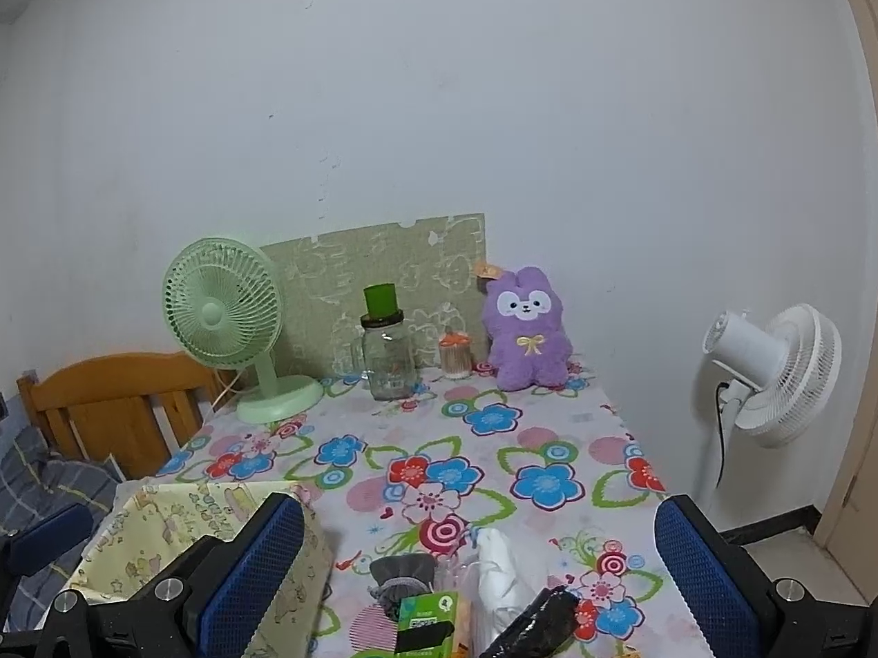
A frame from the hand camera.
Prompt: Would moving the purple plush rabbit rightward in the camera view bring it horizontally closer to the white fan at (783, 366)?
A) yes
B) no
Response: A)

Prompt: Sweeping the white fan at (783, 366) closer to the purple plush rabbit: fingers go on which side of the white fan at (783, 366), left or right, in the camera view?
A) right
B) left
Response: A)

